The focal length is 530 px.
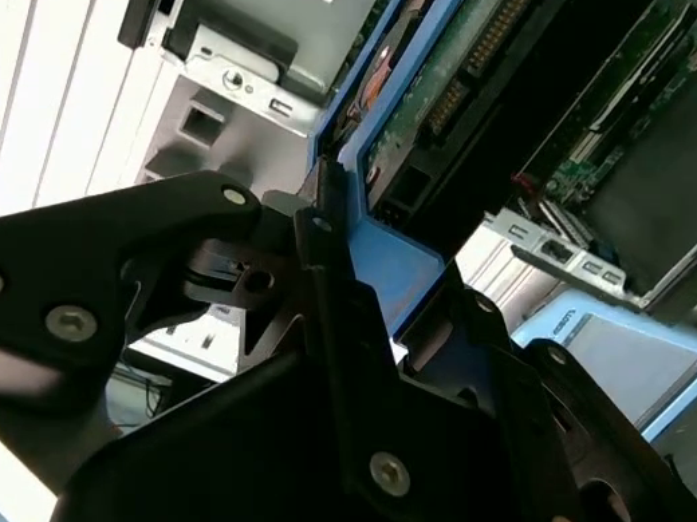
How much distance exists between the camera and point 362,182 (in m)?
0.147

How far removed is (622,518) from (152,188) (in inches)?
4.10

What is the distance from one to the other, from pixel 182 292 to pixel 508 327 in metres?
0.492

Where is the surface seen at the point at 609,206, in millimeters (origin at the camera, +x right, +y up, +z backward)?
(212, 44, -434)

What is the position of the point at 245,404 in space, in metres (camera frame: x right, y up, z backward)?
(-0.014, -0.019, -0.072)

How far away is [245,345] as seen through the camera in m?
0.108

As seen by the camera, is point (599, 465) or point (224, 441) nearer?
point (224, 441)

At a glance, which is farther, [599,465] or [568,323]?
[568,323]

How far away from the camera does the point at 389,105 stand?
0.152m

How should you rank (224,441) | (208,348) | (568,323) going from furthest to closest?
(208,348) > (568,323) > (224,441)

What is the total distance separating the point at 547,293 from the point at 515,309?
0.115ft

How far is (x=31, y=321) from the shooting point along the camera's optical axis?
65mm

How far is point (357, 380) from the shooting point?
0.076 metres

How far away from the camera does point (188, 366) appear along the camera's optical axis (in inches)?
22.75

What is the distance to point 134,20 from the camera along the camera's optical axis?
24.1cm

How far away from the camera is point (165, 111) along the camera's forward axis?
0.427m

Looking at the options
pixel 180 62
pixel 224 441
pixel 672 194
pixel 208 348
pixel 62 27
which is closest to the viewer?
pixel 224 441

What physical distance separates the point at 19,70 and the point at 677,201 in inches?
19.73

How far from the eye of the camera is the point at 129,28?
9.58 inches

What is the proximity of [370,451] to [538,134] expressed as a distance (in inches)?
3.47

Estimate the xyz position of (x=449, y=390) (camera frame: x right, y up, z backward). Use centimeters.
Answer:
(2.1, -2.7, -11.0)

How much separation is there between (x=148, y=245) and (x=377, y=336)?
1.60 inches

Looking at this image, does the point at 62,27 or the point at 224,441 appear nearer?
the point at 224,441
